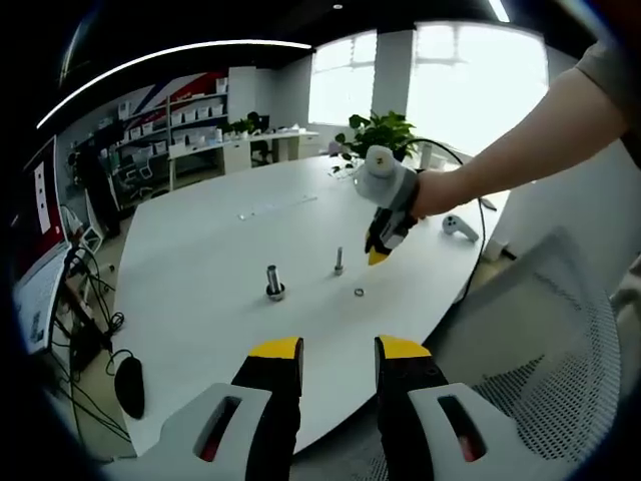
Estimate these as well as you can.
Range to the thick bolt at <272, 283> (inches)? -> About 13.8 in from the camera.
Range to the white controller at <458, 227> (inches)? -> About 23.1 in from the camera.
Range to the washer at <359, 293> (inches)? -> About 15.4 in from the camera.
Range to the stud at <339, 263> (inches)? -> About 16.8 in from the camera.
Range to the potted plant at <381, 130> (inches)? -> About 36.3 in from the camera.
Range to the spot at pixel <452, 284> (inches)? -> About 16.4 in from the camera.
